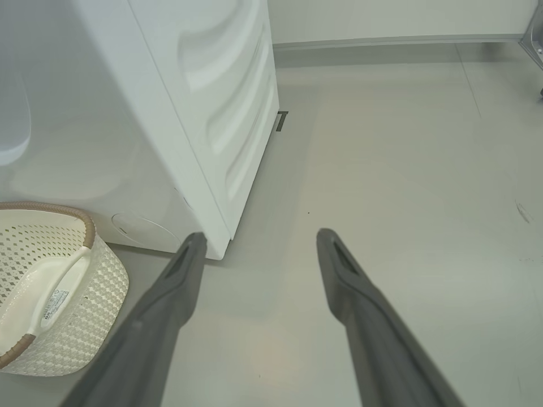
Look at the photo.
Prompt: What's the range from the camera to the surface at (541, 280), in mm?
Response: 391 millimetres.

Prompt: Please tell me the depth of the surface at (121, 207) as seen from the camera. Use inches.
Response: 14.5 inches.

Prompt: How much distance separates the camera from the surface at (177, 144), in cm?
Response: 30.1 centimetres.

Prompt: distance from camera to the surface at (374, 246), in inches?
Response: 18.0 inches.

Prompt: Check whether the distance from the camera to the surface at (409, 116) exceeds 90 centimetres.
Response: No.

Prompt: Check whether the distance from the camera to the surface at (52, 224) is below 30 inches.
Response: Yes.

